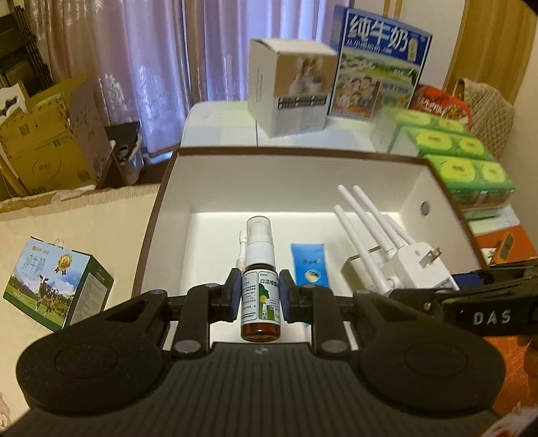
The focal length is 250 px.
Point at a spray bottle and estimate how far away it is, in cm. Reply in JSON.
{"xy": [260, 299], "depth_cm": 12.5}
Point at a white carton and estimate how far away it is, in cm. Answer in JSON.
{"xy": [290, 73], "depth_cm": 39.4}
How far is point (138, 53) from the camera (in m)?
1.08
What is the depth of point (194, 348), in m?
0.06
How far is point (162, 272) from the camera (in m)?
0.23
